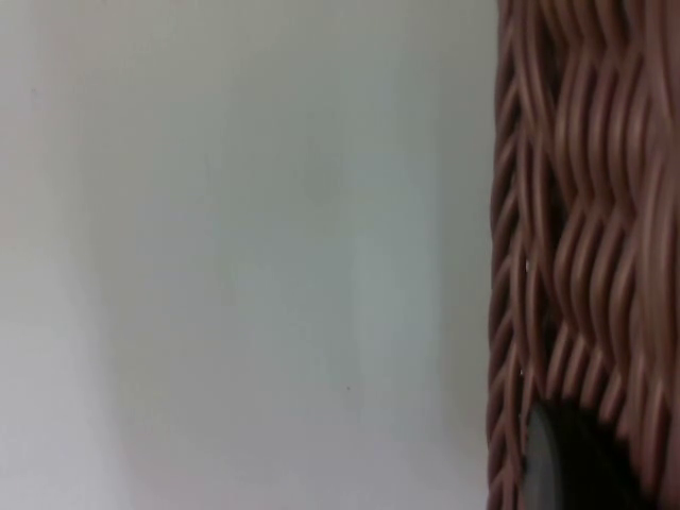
I'd like the distance from the camera to pixel 383,383.
A: 0.079 m
B: 0.220 m
C: 0.132 m
Answer: B
How far apart, point to point, are pixel 2,71 and pixel 36,132?
A: 0.017 m
B: 0.028 m
Answer: A
Estimate the true distance between pixel 107,479 and pixel 567,466.
A: 0.032 m
B: 0.150 m
C: 0.015 m
D: 0.069 m
Answer: B
What is the true 3D distance from pixel 95,405 to pixel 208,228?
A: 0.060 m
B: 0.170 m
C: 0.101 m
Answer: A
What depth does the camera see pixel 2,71 at?
A: 0.168 m
B: 0.017 m
C: 0.036 m
D: 0.078 m
Answer: A
Compare the depth of pixel 567,466 and pixel 208,228. Which is farther?
A: pixel 567,466
B: pixel 208,228
Answer: B
